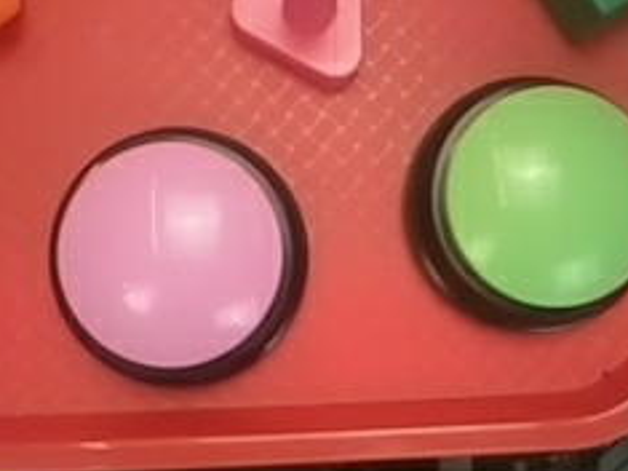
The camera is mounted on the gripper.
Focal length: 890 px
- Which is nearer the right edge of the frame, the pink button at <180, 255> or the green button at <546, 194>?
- The green button
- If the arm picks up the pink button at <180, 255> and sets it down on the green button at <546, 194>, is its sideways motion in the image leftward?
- No
